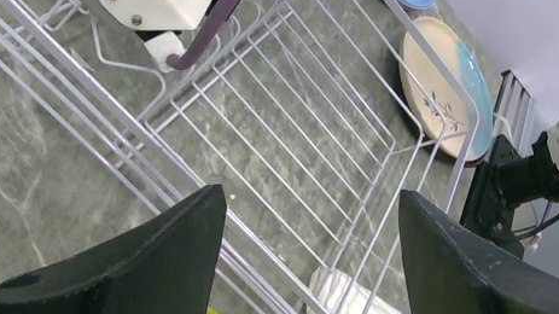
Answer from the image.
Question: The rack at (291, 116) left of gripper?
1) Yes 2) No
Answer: 1) Yes

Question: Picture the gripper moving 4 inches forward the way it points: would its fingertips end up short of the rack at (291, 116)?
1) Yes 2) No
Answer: 1) Yes

